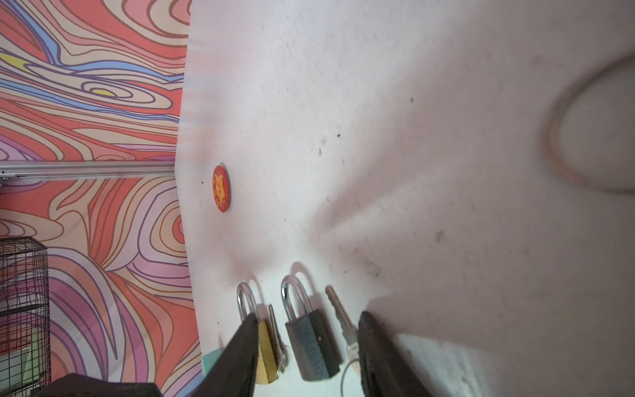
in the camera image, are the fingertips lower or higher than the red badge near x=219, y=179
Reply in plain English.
The fingertips are lower in the camera image.
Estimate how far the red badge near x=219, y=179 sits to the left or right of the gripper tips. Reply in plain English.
It's 9.2 cm left.
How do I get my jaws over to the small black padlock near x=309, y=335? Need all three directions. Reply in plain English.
0.4 cm right, 2.3 cm down and 1.0 cm forward from the fingertips.
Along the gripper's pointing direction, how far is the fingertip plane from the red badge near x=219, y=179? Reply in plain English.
16.9 cm or so.
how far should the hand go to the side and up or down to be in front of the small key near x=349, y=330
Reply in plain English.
Move 2.2 cm right and 1.2 cm down.
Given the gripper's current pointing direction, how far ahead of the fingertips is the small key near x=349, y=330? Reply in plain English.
0.6 cm.
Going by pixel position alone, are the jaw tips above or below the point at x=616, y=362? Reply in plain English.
The jaw tips appear above the point at x=616, y=362 in the image.
